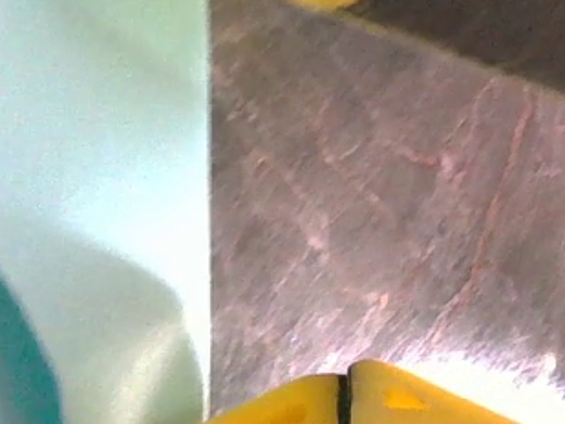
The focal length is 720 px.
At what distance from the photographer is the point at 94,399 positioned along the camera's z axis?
0.087 metres

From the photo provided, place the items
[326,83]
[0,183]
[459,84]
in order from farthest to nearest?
1. [459,84]
2. [326,83]
3. [0,183]

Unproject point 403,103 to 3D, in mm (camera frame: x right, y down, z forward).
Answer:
(21, -18, 120)

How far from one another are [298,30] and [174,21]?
2.1 cm

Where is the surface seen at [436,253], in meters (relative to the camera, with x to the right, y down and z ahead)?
(0.029, 0.008, 0.133)

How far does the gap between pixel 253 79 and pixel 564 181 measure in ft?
0.339

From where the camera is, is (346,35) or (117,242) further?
(346,35)

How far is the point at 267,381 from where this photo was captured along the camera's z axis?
10.6 cm

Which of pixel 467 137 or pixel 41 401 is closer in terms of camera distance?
pixel 41 401

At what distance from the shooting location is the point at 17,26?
7.4 centimetres

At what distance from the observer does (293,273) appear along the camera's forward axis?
0.350ft

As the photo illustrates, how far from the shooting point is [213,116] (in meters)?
0.092

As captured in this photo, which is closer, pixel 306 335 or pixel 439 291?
pixel 306 335

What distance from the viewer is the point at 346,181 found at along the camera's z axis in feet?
0.369

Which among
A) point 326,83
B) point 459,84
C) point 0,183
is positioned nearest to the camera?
point 0,183

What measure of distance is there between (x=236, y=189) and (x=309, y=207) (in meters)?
0.015

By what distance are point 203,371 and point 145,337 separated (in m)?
0.011

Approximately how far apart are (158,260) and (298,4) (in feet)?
0.133

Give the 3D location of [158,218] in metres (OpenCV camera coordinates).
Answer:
(-0.015, 0.001, 0.089)

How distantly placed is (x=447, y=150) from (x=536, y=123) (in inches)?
1.44

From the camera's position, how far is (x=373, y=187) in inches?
4.63

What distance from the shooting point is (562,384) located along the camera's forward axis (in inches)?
7.16

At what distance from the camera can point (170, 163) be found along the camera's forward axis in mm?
89
